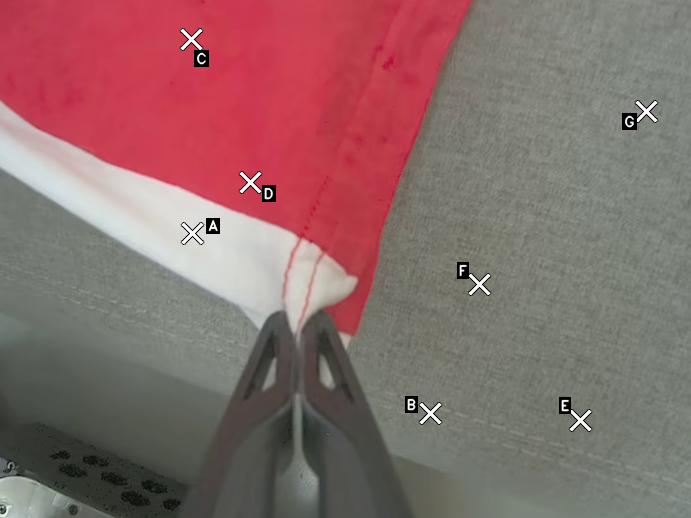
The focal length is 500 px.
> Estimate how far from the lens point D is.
Estimated at 16.6 centimetres.
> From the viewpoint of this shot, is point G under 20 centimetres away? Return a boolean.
True
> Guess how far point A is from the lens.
Roughly 16.2 centimetres from the viewpoint.
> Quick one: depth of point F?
That's 16.7 centimetres.
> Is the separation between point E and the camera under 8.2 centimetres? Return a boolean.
False
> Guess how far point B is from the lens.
Maybe 16.6 centimetres.
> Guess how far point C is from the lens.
It's about 17.5 centimetres away.
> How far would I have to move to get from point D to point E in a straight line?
Estimated: 13.2 centimetres.
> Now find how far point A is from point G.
roughly 15.0 centimetres
